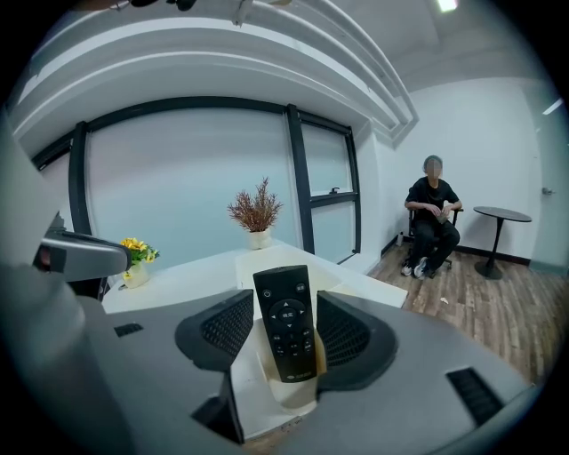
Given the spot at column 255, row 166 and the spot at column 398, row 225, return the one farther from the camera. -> The spot at column 398, row 225.
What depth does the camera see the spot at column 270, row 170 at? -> 3.4 feet.
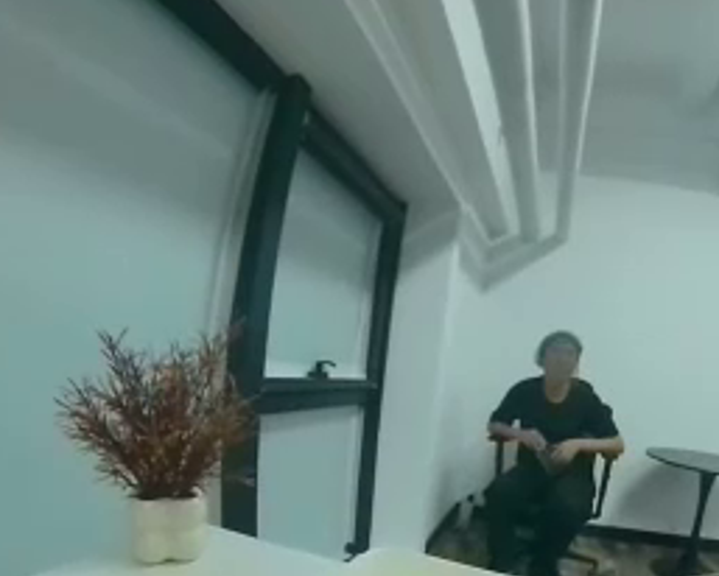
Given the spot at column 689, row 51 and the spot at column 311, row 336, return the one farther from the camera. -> The spot at column 689, row 51.
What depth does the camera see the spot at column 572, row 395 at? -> 6.0 feet.
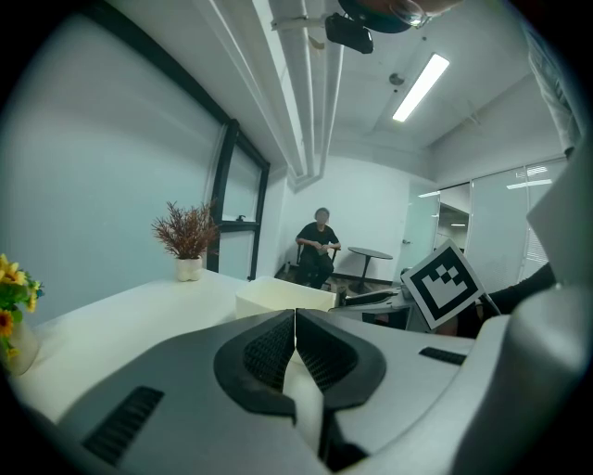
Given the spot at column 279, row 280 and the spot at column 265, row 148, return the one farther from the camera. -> The spot at column 265, row 148.
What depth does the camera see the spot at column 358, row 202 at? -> 8.8 feet.
